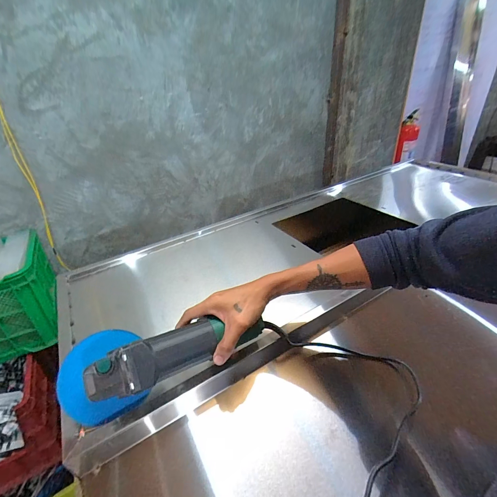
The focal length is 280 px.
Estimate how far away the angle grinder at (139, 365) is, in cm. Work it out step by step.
Endpoints: (62, 411), (214, 316)
Actual span: about 26.4 cm
Apparent span = sqrt((214 - 62)^2 + (411 - 316)^2) = 179 px
Depth = focal length * actual span / apparent span = 280 * 26.4 / 179 = 41.3 cm
